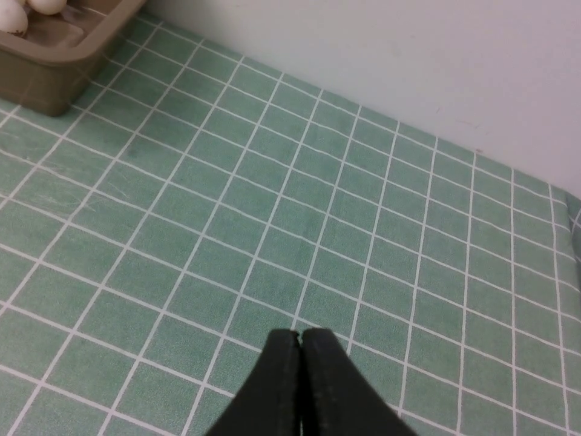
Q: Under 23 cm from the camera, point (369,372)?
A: no
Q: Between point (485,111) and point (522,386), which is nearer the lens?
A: That's point (522,386).
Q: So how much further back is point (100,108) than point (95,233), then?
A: Around 8.3 cm deeper.
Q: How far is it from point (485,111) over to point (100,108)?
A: 40.1 cm or so.
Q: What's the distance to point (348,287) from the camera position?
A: Its depth is about 46.7 cm.
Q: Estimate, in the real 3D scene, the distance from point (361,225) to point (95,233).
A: Roughly 23.7 cm in a straight line.
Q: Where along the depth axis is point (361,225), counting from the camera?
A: Estimated at 51.7 cm.
